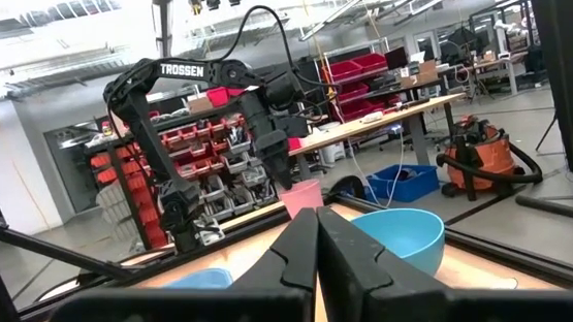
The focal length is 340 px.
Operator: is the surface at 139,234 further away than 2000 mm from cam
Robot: Yep.
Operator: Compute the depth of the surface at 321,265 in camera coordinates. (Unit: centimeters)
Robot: The surface at 321,265 sits about 9 cm away.
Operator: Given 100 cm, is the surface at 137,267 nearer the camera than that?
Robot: Yep.
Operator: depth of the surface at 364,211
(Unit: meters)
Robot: Maybe 0.71 m.
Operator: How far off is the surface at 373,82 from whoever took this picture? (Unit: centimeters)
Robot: Close to 487 cm.
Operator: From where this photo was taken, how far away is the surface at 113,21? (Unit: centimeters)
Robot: 383 cm from the camera.
